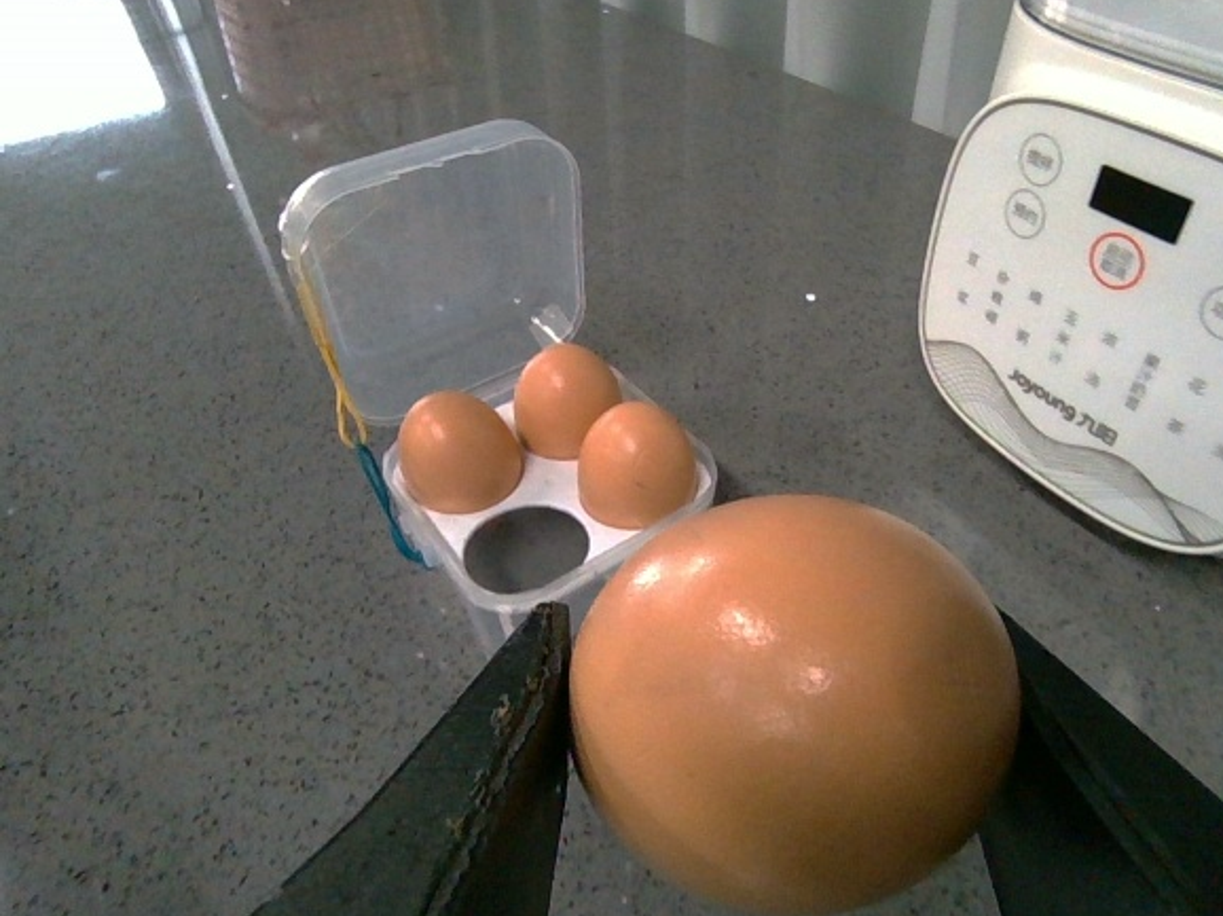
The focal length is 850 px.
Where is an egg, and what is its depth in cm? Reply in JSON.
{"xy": [796, 692], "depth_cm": 7.3}
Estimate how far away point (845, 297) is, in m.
0.454
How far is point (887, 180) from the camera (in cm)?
56.4
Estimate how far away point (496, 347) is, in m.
0.332
